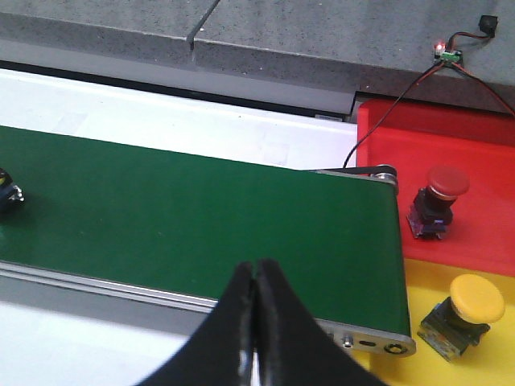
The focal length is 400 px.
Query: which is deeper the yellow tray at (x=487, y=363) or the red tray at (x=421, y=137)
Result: the red tray
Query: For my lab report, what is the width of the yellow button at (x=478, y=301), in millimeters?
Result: 37 mm
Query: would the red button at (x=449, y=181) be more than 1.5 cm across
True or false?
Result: true
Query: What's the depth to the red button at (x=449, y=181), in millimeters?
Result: 372 mm
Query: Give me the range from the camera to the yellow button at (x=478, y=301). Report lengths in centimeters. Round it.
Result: 29 cm
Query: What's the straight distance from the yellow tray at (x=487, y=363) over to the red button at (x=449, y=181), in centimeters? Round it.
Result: 16 cm
